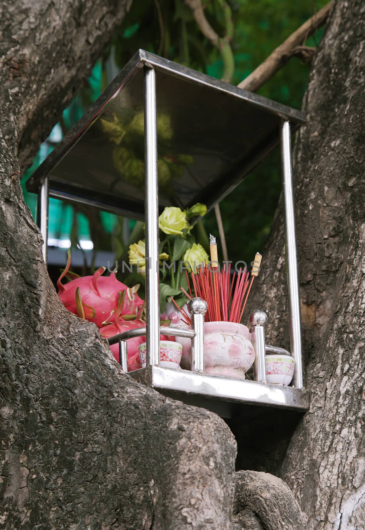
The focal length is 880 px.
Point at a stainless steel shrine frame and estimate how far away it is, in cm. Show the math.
Position in the image: (198, 304)
Endpoints: (153, 55), (233, 400)
Span in pixels = sqrt((233 - 153)^2 + (400 - 55)^2) = 354 px
Real span ≈ 53.6 cm
Depth = focal length * real span / span in pixels = 880 * 53.6 / 354 = 133.2 cm
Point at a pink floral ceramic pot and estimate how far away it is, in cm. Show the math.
Position in the image: (223, 349)
Endpoints: (182, 348), (254, 351)
Span in pixels = sqrt((254 - 182)^2 + (351 - 348)^2) = 72 px
Real span ≈ 10.9 cm
Depth = focal length * real span / span in pixels = 880 * 10.9 / 72 = 133.2 cm
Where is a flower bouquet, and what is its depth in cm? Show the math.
Position in the image: (174, 252)
Endpoints: (161, 312), (183, 211)
Span in pixels = sqrt((183 - 161)^2 + (312 - 211)^2) = 103 px
Real span ≈ 19.1 cm
Depth = focal length * real span / span in pixels = 880 * 19.1 / 103 = 163.2 cm
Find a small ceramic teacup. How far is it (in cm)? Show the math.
Position in the image: (165, 354)
Endpoints: (139, 354), (181, 354)
Span in pixels = 181 - 139 = 42 px
Real span ≈ 6.0 cm
Depth = focal length * real span / span in pixels = 880 * 6.0 / 42 = 125.7 cm
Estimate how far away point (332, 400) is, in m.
1.395
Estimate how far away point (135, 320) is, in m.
1.475
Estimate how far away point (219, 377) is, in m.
1.286
